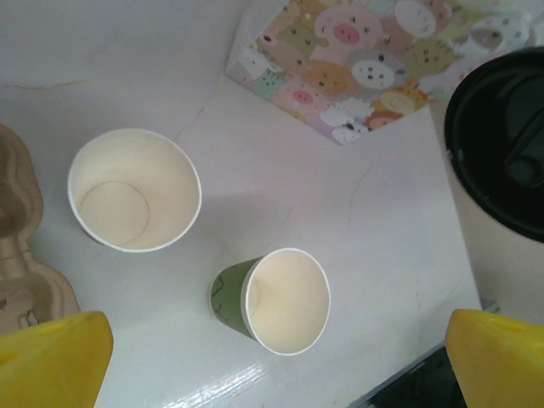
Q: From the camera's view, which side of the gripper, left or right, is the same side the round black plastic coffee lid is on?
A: Right
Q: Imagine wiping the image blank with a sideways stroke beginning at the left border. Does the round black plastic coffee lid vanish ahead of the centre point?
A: No
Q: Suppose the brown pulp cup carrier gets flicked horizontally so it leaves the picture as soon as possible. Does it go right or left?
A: Left
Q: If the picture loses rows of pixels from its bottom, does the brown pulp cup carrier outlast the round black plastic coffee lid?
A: No
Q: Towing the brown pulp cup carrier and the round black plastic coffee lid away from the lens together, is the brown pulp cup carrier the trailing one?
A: No
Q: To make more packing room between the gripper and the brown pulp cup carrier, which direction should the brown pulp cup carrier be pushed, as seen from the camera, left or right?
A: Left
